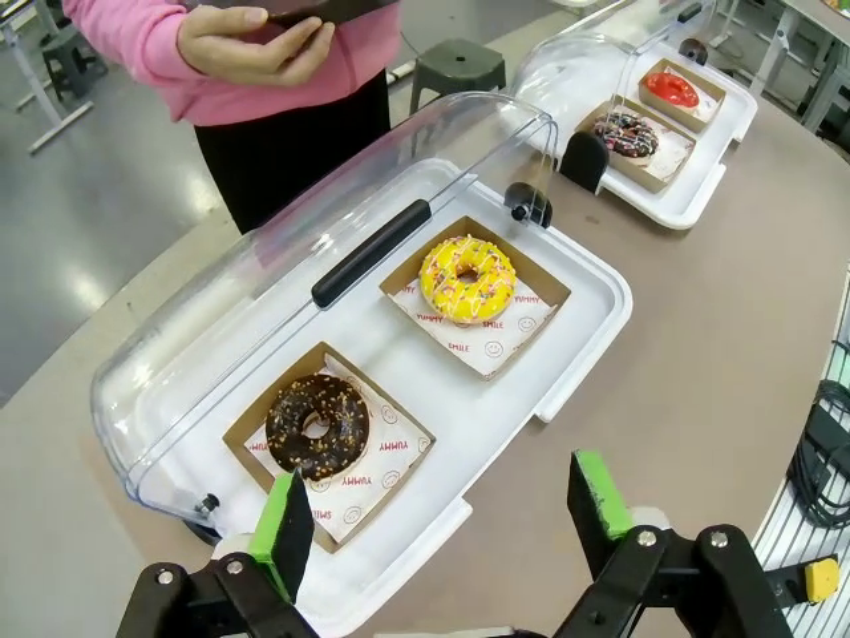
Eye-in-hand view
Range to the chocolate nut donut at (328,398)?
404 mm
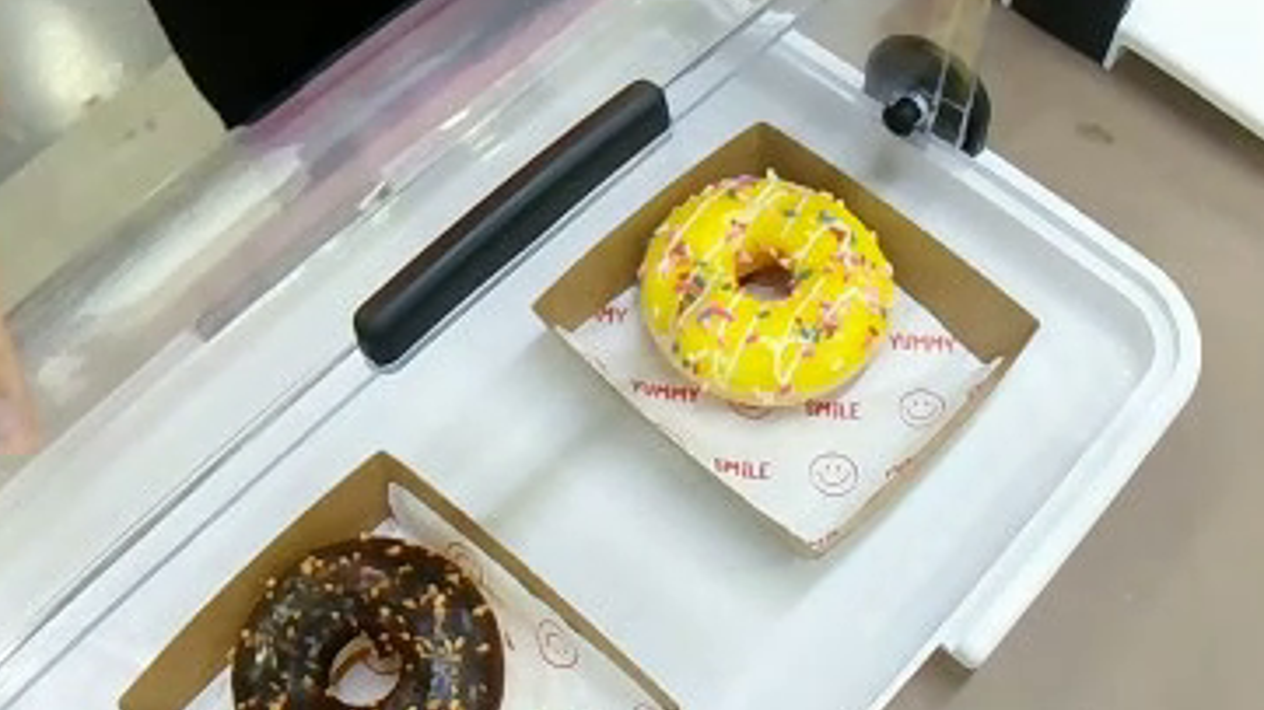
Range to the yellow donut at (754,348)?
448 mm
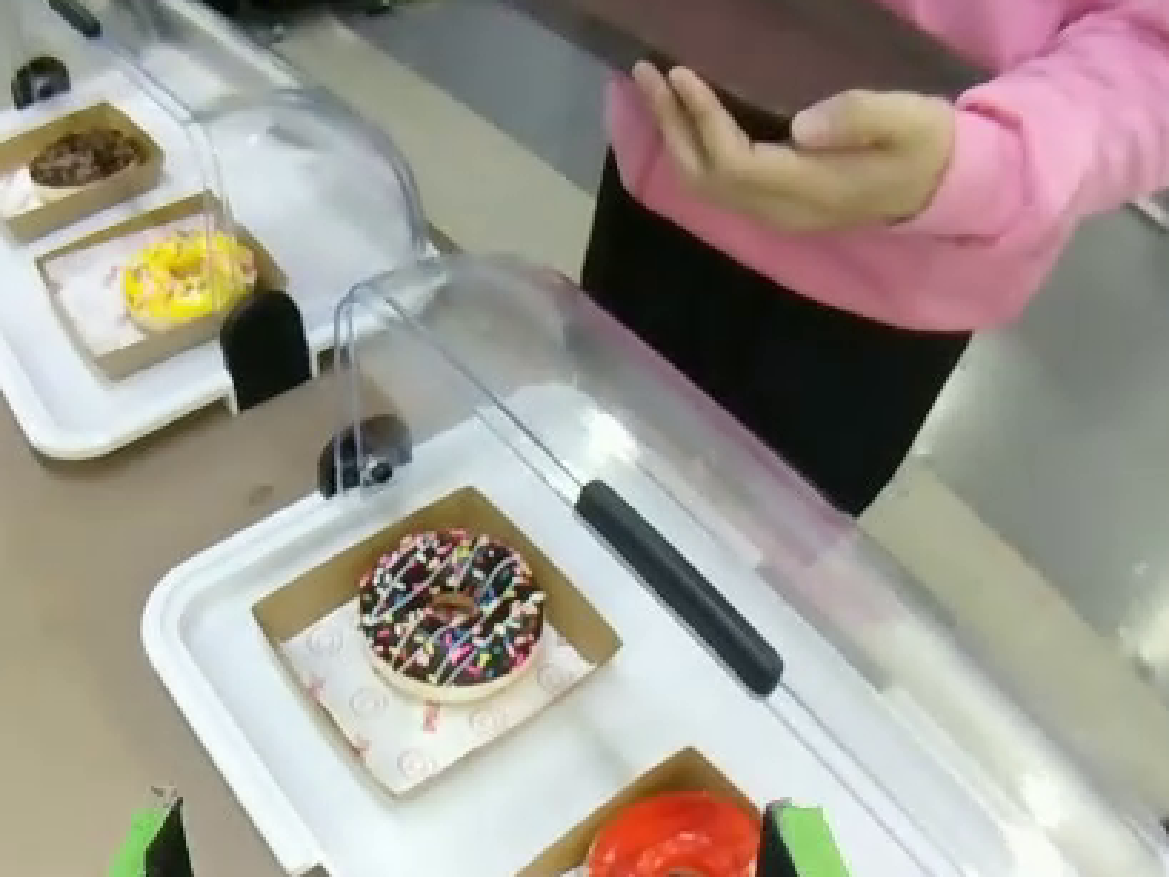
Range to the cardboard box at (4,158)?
800 mm
